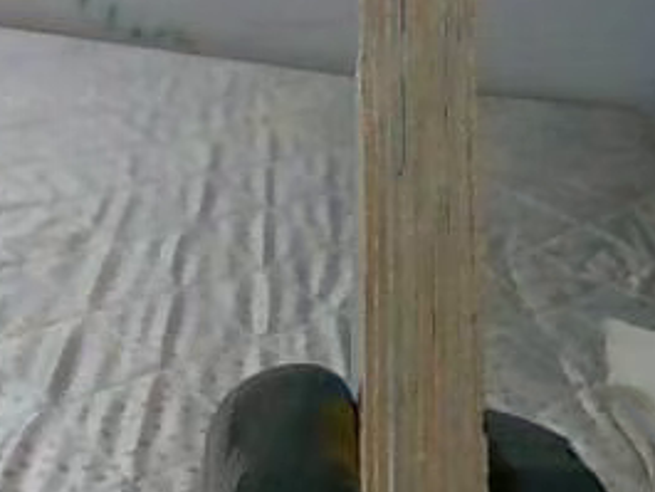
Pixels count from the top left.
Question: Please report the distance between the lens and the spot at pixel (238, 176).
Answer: ~109.2 cm

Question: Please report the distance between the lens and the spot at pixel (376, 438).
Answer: ~7.0 cm

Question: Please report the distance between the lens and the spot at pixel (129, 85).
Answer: ~129.6 cm

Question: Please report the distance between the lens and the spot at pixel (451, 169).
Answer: ~8.1 cm

